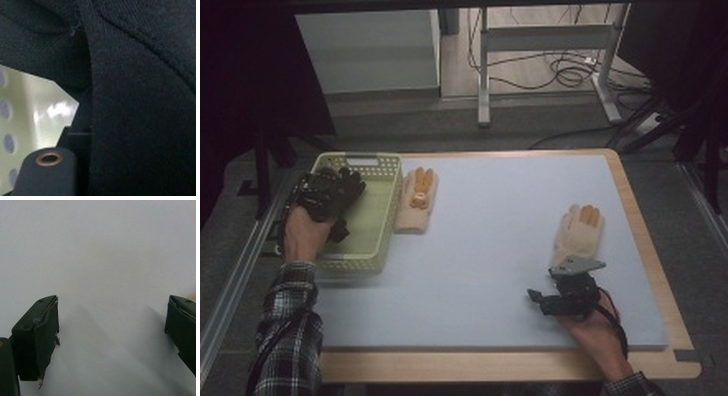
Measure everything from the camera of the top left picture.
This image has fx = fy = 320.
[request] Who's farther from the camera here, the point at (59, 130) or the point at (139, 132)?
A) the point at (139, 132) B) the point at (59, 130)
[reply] B
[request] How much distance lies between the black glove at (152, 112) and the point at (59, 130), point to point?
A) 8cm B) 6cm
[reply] A
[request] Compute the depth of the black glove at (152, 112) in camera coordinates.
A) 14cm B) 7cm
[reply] B
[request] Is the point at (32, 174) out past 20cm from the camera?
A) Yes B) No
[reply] B
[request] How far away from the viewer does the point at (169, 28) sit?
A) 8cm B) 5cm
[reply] A
